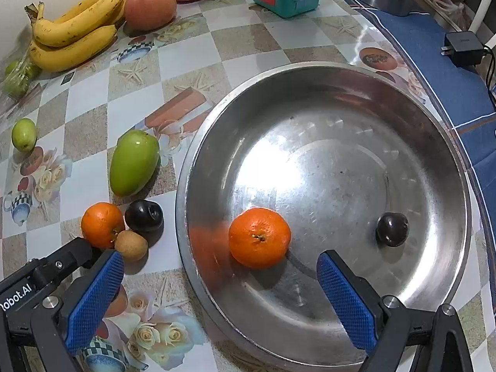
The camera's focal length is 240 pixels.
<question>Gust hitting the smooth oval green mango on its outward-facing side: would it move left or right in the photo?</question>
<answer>Right.</answer>
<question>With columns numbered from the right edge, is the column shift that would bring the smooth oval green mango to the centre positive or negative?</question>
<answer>Negative.</answer>
